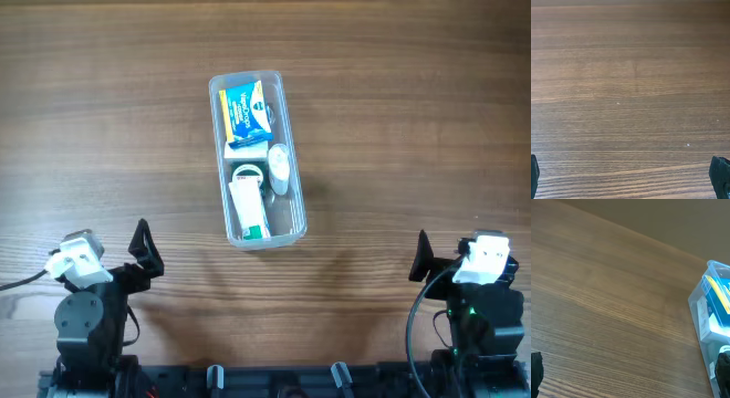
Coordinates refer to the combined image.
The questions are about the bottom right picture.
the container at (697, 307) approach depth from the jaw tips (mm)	248
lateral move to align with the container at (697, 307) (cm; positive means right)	+13.6
